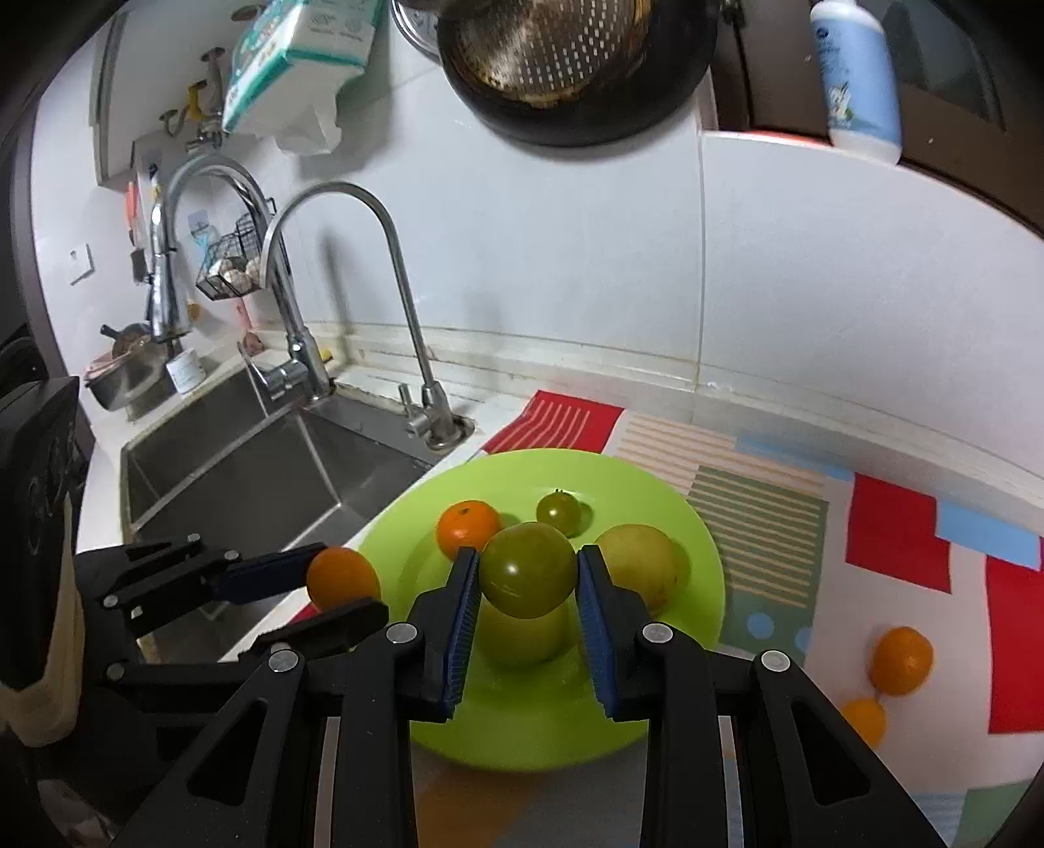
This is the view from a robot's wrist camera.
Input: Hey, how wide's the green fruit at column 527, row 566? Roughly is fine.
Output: Around 3 centimetres
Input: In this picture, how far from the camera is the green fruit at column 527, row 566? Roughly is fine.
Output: Around 11 centimetres
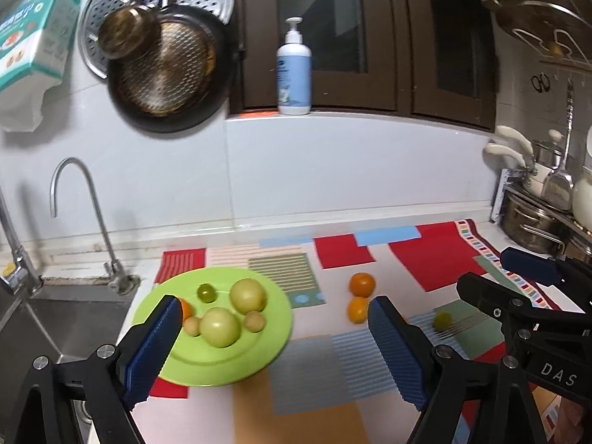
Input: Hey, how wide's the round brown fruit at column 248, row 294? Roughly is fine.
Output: Around 5 centimetres
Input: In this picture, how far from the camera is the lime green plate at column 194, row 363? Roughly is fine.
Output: Around 26 centimetres
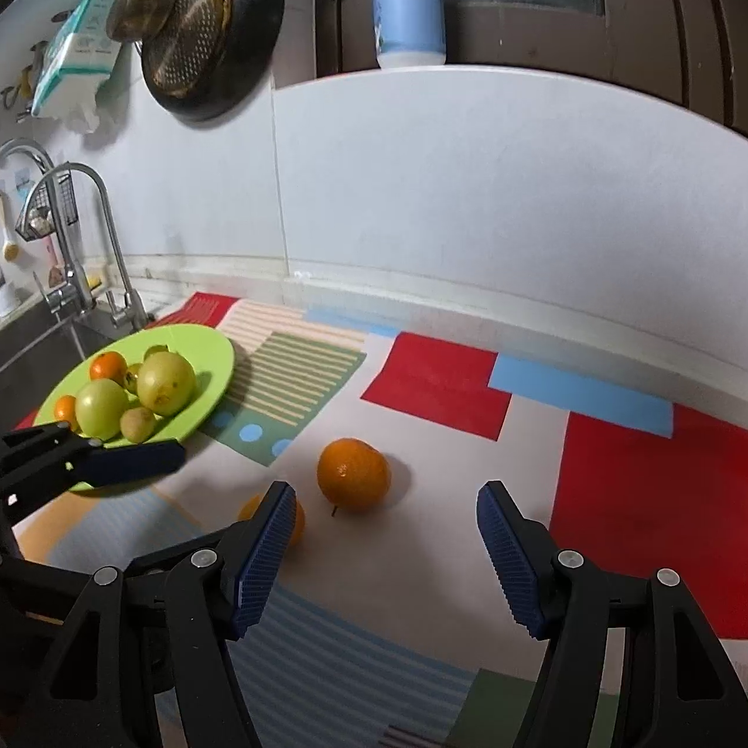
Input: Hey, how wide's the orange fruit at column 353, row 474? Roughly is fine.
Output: Around 4 centimetres
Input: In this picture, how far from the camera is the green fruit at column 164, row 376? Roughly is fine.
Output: Around 22 centimetres
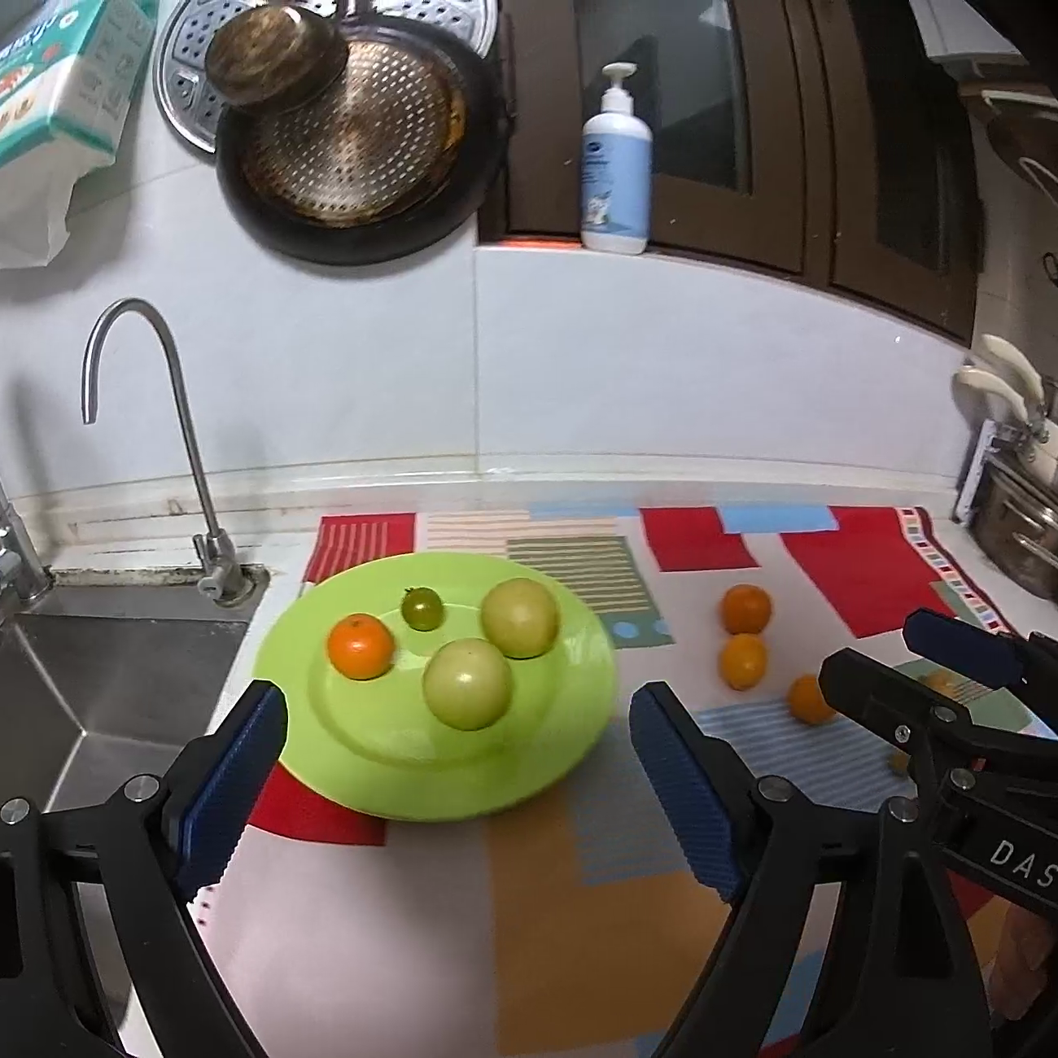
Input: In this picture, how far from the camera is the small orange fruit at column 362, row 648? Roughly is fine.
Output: Around 28 centimetres
